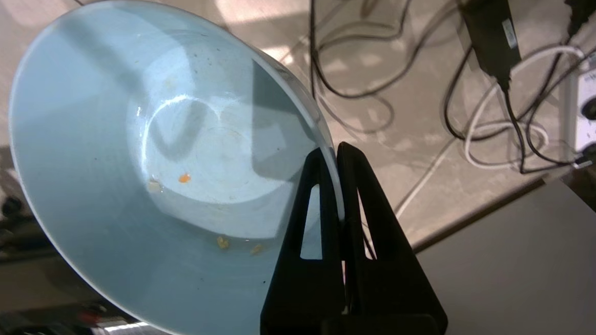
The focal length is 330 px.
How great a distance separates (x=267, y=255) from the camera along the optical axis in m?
0.163

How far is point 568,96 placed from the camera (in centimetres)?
56.3

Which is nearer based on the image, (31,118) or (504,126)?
(31,118)

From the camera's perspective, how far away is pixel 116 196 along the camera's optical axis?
155 millimetres

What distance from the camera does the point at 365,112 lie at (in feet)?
1.826

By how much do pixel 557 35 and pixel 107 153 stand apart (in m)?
0.639

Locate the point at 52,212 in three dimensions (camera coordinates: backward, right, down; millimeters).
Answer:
(-135, -99, 18)

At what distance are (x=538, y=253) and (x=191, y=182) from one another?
726mm

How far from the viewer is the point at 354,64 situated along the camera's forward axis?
1.648ft

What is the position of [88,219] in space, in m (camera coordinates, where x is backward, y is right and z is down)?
(-0.145, -0.090, 0.023)

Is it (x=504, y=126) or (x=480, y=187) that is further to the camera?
(x=480, y=187)

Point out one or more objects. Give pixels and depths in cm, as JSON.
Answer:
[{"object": "power strip", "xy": [592, 82], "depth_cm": 51.7}, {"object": "pale blue dish", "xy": [148, 151], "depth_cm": 16.2}]

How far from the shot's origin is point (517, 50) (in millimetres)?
471

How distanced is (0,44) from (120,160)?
1.592 ft

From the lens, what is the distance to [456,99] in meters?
0.553

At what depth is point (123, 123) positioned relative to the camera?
0.502 ft

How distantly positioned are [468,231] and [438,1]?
52.4 cm
